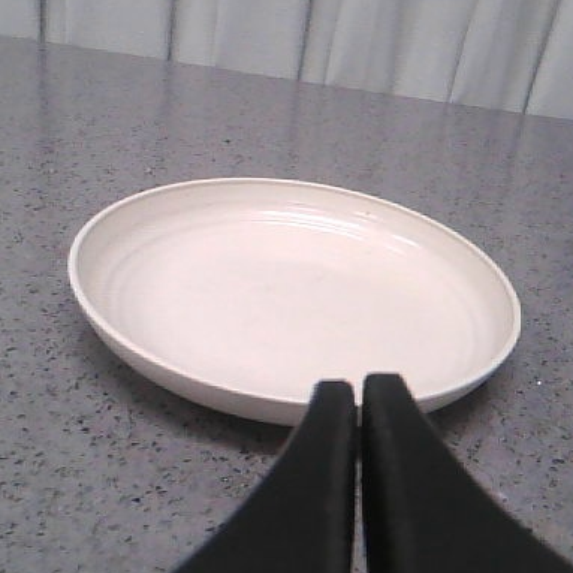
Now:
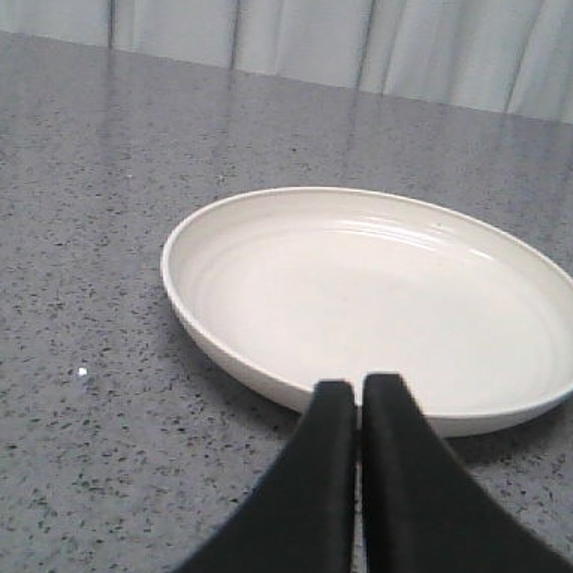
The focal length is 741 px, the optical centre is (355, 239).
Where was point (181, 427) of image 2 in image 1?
[85, 426]
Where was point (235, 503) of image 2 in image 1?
[138, 502]
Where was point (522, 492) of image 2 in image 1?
hidden
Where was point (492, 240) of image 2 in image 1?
[420, 227]
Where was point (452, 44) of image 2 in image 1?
[392, 33]
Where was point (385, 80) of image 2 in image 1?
[325, 70]
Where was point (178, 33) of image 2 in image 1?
[112, 25]
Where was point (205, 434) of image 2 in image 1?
[110, 433]
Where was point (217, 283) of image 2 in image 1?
[133, 278]
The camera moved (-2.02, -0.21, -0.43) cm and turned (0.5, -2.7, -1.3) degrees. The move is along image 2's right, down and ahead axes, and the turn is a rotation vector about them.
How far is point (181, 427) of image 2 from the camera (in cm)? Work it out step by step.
Same point in image 1: (85, 426)
Lens distortion: small
Without the rotation = (85, 426) rotated by (-0.5, 2.7, 1.3) degrees = (119, 424)
Parallax in x = 119 - 181 = -62 px
Pixels from centre = 119 - 355 = -236 px
Depth = (focal length * move right - pixels from centre * move ahead) / parallax = (741 * (-2.02) - (-236) * (-0.43)) / (-62) = (-1496.82 - 101.48) / (-62) = -1598.3 / (-62) = 25.8 cm
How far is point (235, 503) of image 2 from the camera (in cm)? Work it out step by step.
Same point in image 1: (138, 502)
Lens distortion: small
Without the rotation = (138, 502) rotated by (-0.5, 2.7, 1.3) degrees = (169, 501)
Parallax in x = 169 - 235 = -66 px
Pixels from centre = 169 - 355 = -186 px
Depth = (focal length * move right - pixels from centre * move ahead) / parallax = (741 * (-2.02) - (-186) * (-0.43)) / (-66) = (-1496.82 - 79.98) / (-66) = -1576.8 / (-66) = 23.9 cm
